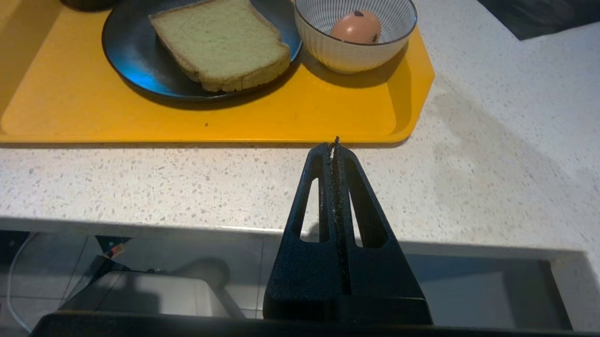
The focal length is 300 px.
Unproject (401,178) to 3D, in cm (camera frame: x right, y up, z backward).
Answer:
(9.1, -0.8, -26.8)

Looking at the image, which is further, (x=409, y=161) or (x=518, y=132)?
(x=518, y=132)

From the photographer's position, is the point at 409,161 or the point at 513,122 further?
the point at 513,122

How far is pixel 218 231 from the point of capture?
0.238 meters

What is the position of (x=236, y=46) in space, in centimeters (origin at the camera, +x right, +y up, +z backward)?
(-6.1, 12.1, -29.7)

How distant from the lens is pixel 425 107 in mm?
312

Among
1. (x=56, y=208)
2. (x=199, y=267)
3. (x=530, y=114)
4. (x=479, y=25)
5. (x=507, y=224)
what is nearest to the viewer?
(x=56, y=208)

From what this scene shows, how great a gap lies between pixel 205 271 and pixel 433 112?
0.938m

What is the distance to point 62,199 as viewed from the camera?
237 mm

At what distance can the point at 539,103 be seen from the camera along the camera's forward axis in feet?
1.073

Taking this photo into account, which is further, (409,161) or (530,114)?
(530,114)

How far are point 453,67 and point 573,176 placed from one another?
162mm

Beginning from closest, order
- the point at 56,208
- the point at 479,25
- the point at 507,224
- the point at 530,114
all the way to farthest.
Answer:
the point at 56,208
the point at 507,224
the point at 530,114
the point at 479,25

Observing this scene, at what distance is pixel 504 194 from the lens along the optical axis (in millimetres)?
268

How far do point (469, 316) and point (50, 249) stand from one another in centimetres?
124.9

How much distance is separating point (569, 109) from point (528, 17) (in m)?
0.166

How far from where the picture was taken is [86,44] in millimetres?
319

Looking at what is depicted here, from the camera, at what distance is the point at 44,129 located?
266mm

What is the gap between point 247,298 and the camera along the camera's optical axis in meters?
0.992

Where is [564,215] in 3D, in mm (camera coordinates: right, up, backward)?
(234, -41, -261)

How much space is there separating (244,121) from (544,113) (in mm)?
318

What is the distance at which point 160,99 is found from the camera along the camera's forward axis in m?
0.289

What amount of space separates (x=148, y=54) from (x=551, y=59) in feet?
1.533
